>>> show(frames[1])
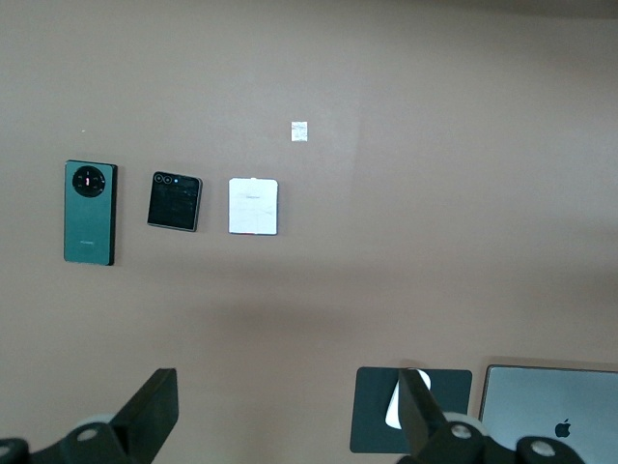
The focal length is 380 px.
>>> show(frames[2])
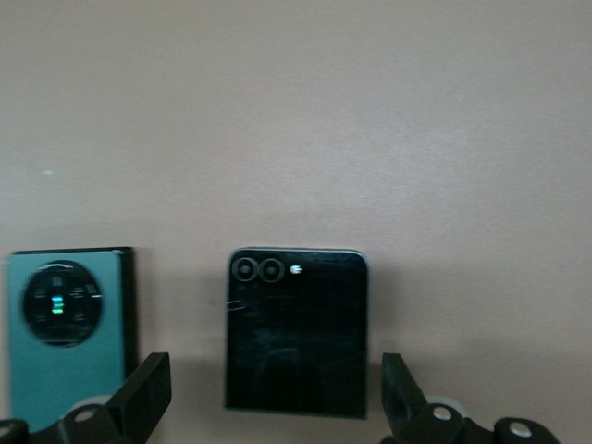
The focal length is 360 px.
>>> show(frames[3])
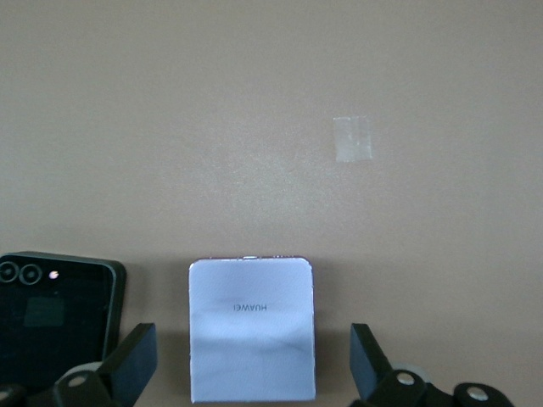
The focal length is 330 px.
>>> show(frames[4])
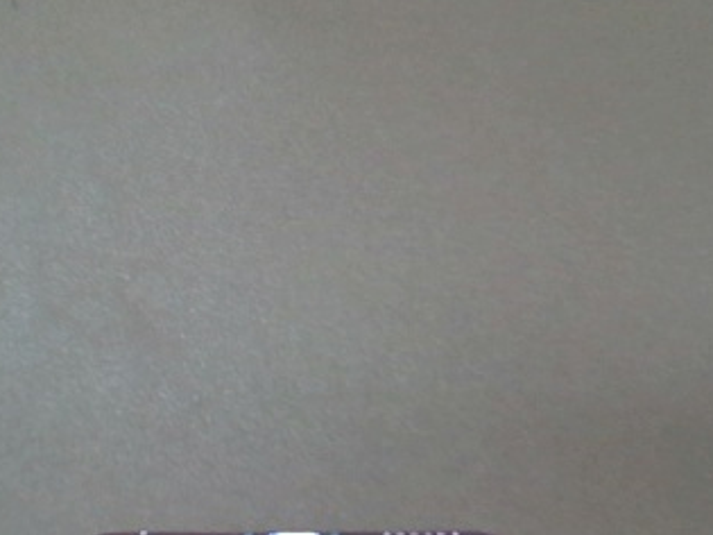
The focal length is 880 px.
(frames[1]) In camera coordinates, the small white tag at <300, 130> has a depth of 58 centimetres.
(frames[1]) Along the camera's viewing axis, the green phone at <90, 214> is 57 centimetres out.
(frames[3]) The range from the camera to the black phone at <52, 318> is 19 centimetres.
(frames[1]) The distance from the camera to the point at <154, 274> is 60 centimetres.
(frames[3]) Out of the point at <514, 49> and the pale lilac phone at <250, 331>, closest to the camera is the pale lilac phone at <250, 331>.
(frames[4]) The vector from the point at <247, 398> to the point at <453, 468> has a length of 4 centimetres.
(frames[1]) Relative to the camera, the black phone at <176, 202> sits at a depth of 57 centimetres.
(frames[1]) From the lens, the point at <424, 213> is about 61 centimetres away.
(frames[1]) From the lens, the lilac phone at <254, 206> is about 58 centimetres away.
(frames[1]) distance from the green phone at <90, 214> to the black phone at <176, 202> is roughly 13 centimetres
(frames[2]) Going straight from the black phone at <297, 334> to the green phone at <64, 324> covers 13 centimetres.
